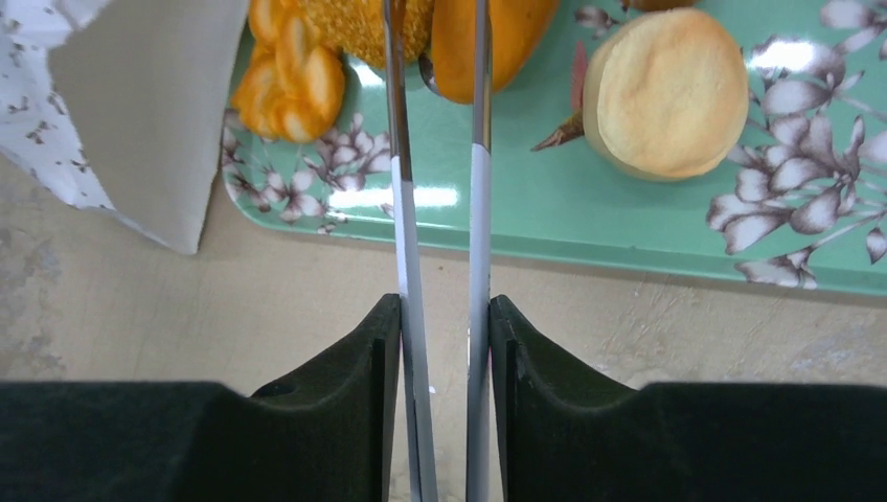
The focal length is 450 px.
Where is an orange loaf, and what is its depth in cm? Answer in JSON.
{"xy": [502, 42], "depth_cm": 21.9}
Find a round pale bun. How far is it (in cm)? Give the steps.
Location: (666, 89)
Endpoints: (608, 37), (726, 155)
Apparent size = sqrt((726 - 608)^2 + (155 - 37)^2) = 167 px
Real size ≈ 7.9 cm
Distance from the camera = focal length * real size / apparent size = 450 * 7.9 / 167 = 21.3 cm
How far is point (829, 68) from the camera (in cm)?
23.2
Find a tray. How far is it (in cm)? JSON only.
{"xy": [628, 220], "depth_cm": 26.1}
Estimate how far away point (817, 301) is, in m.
0.244
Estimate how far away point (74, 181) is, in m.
0.254
